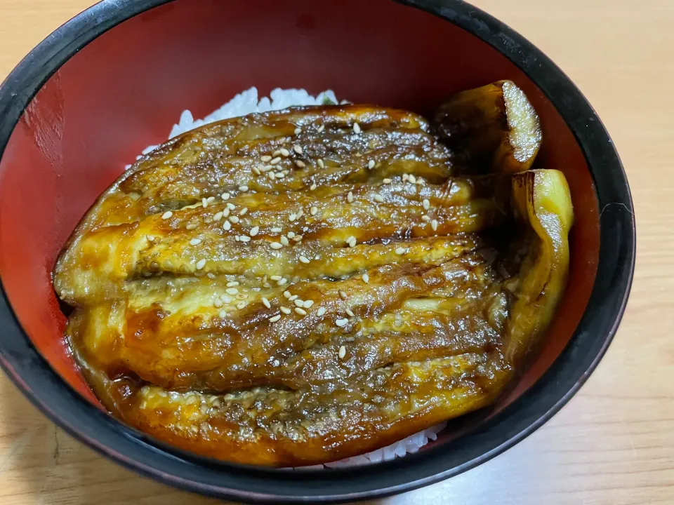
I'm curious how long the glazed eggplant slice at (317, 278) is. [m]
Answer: about 0.115 m
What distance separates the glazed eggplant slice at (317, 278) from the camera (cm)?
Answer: about 14.4 cm
